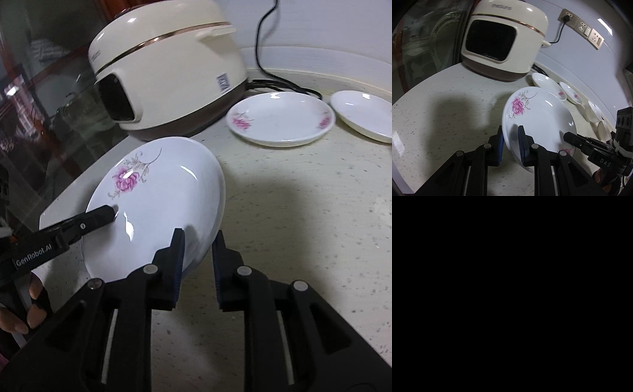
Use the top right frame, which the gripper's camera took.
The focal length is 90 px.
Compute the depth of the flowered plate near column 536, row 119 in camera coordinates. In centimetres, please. 16.0cm
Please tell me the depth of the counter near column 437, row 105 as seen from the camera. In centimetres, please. 12.5cm
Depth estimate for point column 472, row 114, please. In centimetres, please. 14.5cm
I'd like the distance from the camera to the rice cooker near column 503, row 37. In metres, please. 0.145m
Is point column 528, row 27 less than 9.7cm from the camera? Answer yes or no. no
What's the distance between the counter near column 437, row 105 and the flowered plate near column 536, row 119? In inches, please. 7.1in
